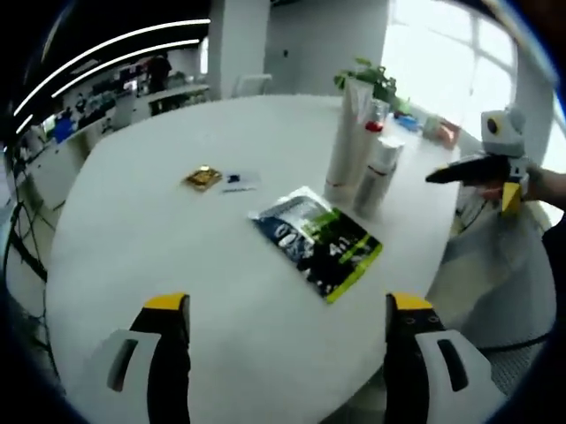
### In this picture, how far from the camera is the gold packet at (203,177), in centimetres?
31.7 centimetres.

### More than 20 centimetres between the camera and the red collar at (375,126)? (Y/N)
Y.

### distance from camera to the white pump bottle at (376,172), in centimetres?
22.5 centimetres.

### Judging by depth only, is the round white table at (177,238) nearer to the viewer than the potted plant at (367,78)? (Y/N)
Y.

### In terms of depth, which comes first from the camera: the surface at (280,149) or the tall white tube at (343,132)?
The tall white tube at (343,132).

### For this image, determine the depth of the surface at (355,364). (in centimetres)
12.7 centimetres.

